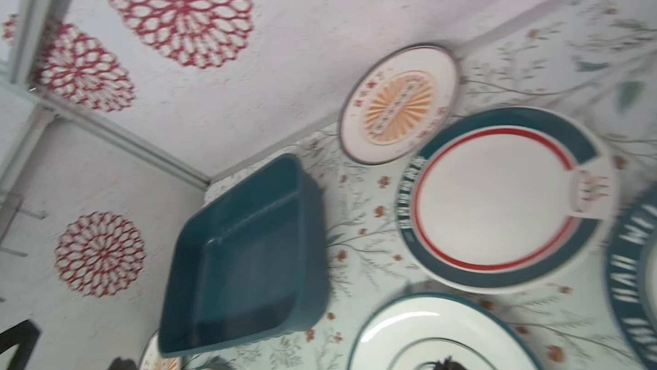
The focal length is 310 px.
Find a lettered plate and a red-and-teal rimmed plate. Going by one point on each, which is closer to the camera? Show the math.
Lettered plate: at (399, 103), depth ≈ 43.4 cm
Red-and-teal rimmed plate: at (505, 202), depth ≈ 29.3 cm
Compare the depths: 29.3 < 43.4
Closer to the camera: red-and-teal rimmed plate
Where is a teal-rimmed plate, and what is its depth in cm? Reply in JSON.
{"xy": [429, 327], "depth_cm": 30.4}
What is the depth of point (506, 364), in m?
0.253
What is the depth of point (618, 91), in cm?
26.8
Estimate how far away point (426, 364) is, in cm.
29.4
